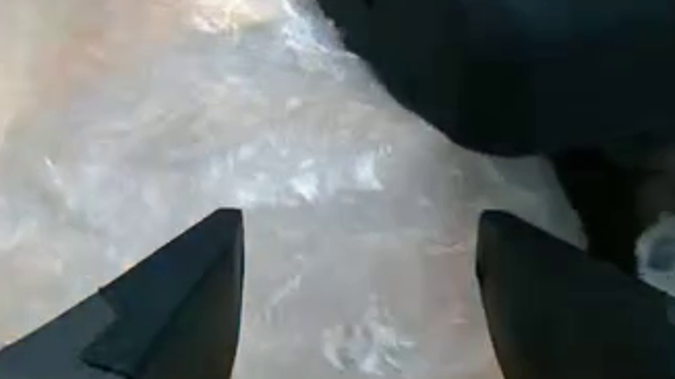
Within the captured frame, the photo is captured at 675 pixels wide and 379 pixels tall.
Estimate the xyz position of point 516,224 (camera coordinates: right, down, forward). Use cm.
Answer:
(2.6, 0.5, 10.1)

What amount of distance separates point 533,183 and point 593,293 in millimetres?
57

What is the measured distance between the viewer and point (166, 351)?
0.218ft

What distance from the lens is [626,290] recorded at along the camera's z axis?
0.079 meters

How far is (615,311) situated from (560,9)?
0.038m

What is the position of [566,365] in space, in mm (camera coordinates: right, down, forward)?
(27, 20, 82)

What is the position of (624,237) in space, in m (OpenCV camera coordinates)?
(0.055, 0.009, 0.132)

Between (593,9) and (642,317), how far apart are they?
4.0 centimetres

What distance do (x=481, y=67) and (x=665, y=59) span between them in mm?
28

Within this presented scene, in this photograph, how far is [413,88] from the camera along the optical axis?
0.333 ft

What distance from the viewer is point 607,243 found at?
133 millimetres

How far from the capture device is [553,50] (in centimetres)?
8.5

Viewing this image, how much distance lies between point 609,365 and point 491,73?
37 millimetres

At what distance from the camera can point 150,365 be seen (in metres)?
0.062

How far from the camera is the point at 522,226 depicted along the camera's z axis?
0.329 feet

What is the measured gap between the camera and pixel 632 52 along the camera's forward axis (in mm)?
91

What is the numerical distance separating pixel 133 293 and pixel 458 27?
53 mm

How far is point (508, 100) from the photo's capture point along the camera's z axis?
0.288 feet
